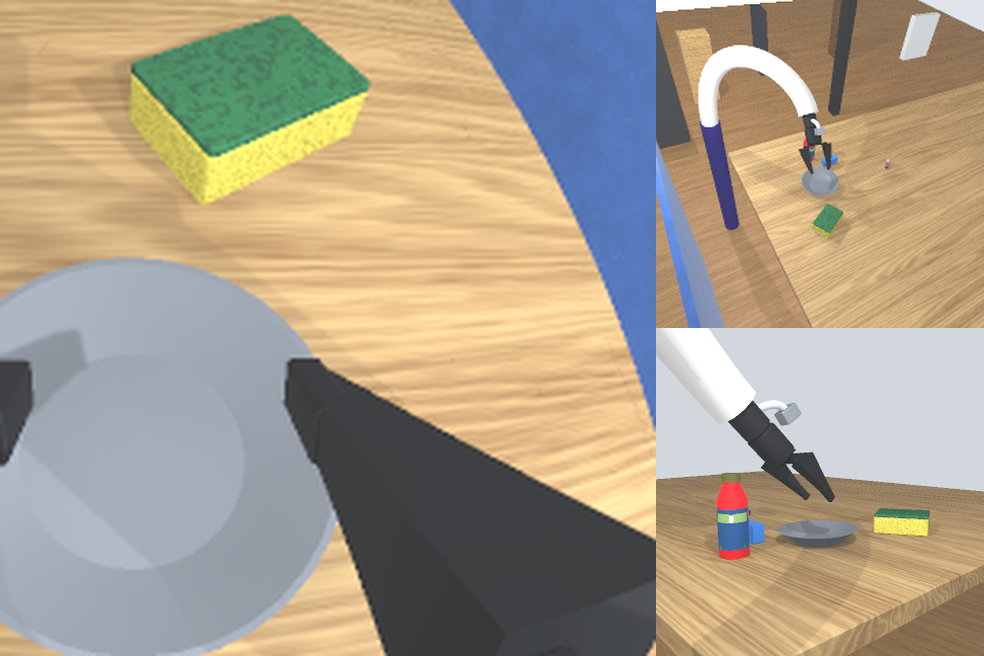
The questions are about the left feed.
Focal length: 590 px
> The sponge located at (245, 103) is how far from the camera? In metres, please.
0.248 metres.
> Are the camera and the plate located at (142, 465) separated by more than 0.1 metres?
Yes.
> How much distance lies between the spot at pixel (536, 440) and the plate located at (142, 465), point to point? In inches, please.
7.0 inches.
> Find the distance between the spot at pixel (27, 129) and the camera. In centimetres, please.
25.2 centimetres.
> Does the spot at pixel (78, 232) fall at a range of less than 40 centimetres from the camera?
Yes.
